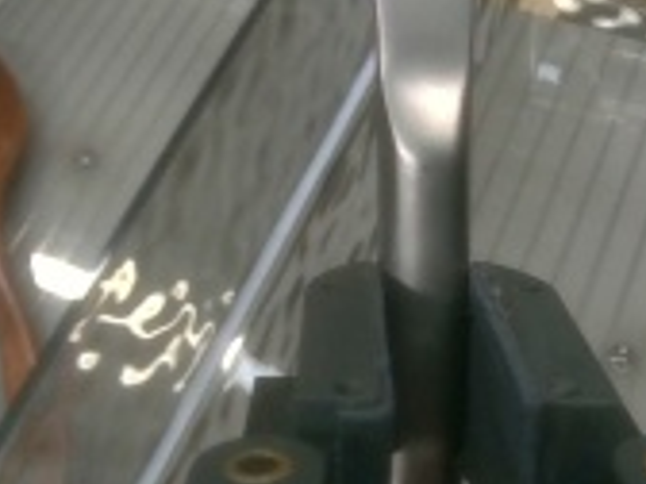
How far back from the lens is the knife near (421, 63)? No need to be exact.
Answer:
Approximately 9cm
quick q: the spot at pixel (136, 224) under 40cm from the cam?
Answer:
Yes
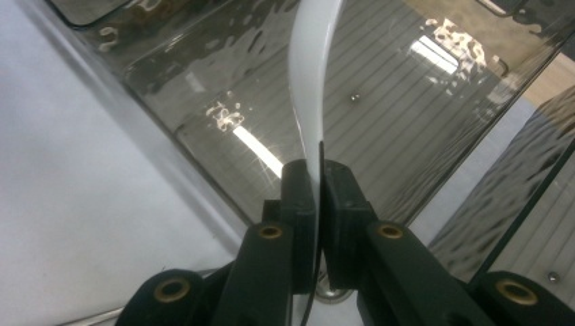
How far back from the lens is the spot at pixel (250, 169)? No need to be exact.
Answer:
Approximately 22cm
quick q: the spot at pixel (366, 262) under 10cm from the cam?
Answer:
Yes
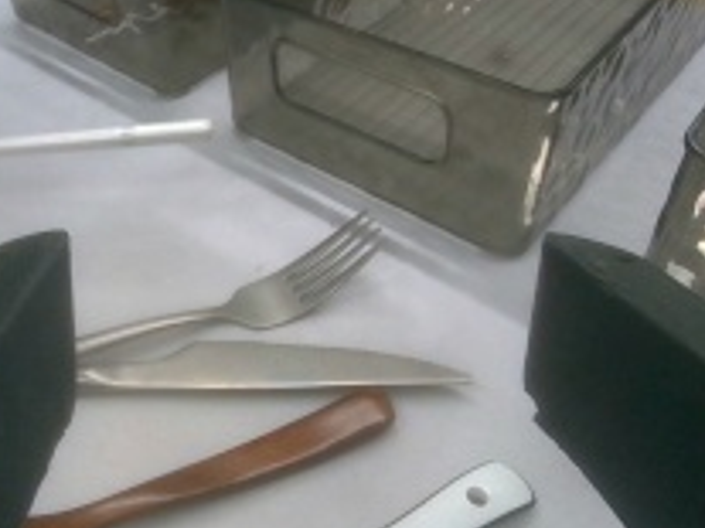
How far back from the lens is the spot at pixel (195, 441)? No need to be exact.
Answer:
Approximately 24cm
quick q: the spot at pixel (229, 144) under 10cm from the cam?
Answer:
No
